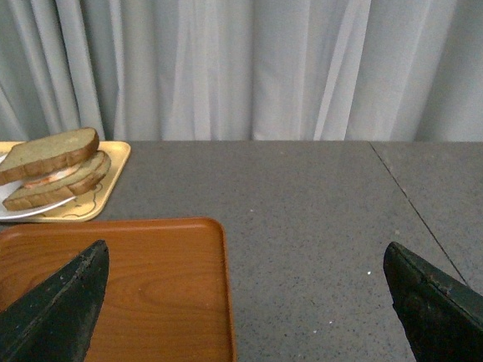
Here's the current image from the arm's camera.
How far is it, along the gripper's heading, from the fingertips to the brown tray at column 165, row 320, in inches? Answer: The brown tray at column 165, row 320 is 5.8 inches ahead.
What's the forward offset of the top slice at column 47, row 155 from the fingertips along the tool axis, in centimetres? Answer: Roughly 34.3 centimetres.
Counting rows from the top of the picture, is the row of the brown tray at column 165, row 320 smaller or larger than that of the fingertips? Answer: The row number is larger for the brown tray at column 165, row 320.
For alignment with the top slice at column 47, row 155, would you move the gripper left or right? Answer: Left for the top slice at column 47, row 155.
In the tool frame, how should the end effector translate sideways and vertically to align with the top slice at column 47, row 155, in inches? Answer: Go 9.9 inches to the left and 5.5 inches down.
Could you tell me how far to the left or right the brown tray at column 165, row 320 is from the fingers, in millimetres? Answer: Around 64 millimetres to the left.
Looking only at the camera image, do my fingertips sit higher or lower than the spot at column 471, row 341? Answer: In the camera image, the fingertips appear higher than the spot at column 471, row 341.
